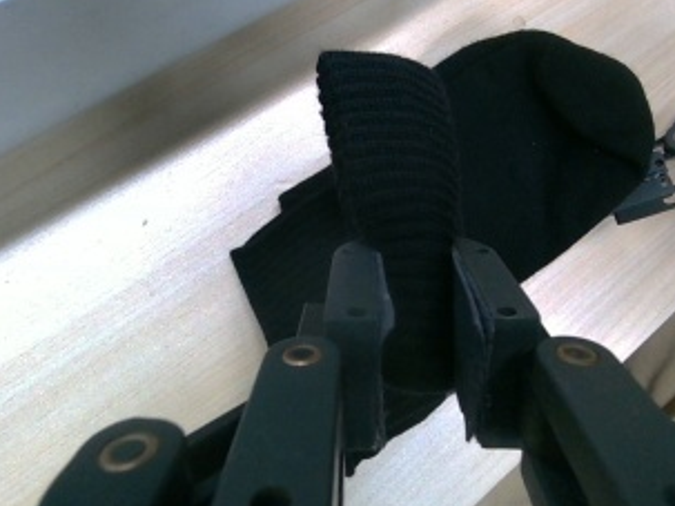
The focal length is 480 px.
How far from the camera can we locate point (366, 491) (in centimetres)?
18.0

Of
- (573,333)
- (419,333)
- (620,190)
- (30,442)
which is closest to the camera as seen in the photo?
(419,333)

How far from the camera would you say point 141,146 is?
16.7 cm

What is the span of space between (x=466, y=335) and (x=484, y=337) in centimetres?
1.0

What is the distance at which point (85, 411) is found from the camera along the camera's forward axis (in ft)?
0.52

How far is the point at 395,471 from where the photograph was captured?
18.3 centimetres

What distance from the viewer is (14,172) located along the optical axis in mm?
158

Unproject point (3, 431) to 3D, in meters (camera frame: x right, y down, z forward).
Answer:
(-0.103, 0.055, 0.154)

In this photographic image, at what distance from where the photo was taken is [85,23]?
0.359 feet

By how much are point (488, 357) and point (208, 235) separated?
12.0 centimetres

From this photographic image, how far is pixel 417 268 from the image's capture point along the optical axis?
0.348 ft

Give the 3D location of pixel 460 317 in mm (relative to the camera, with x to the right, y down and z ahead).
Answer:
(24, 12, 92)

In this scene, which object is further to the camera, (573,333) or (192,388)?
(573,333)

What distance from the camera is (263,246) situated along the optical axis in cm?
16.7

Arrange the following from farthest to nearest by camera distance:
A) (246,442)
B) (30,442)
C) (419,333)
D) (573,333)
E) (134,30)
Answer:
(573,333) → (30,442) → (134,30) → (419,333) → (246,442)

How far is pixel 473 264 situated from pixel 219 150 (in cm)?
11.2

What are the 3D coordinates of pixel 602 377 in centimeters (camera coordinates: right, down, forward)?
(3.6, 1.7, 6.3)

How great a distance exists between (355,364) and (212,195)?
0.11 m

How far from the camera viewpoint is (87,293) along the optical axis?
6.35 inches

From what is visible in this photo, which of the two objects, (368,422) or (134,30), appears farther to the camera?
(134,30)

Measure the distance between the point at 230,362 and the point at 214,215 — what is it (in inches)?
2.04

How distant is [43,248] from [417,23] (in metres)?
0.16

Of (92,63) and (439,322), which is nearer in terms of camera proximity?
(439,322)
